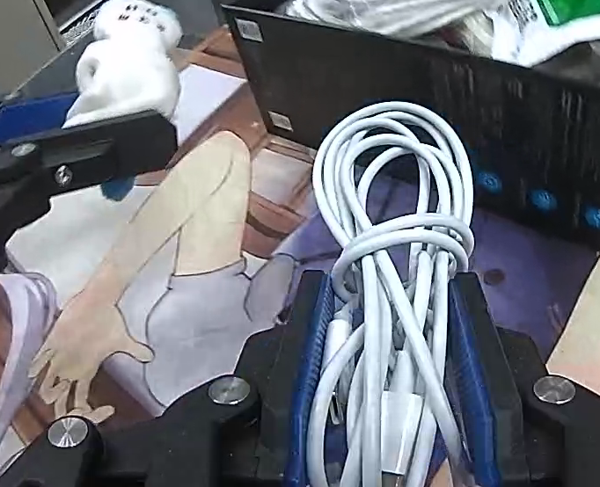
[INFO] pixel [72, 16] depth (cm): 172
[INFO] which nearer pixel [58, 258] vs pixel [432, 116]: pixel [432, 116]
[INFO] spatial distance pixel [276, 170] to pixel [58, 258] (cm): 12
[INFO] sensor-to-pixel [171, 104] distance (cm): 17
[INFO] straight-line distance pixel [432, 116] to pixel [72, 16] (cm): 195
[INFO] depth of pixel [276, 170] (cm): 25
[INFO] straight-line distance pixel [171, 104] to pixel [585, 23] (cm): 14
